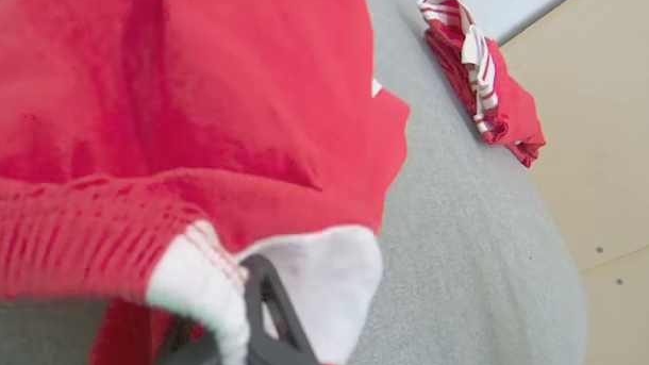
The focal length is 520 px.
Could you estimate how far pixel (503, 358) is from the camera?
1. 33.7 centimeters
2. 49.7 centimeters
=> 1
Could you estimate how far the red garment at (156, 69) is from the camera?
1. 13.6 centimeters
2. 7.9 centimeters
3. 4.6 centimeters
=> 1
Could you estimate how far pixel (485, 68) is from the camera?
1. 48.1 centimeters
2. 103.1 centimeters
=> 1
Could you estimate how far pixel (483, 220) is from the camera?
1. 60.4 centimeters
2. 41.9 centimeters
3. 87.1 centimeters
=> 2
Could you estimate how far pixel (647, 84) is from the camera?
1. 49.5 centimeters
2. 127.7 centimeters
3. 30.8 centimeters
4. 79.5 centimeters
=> 2
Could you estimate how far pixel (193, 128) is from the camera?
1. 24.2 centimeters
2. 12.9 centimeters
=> 2
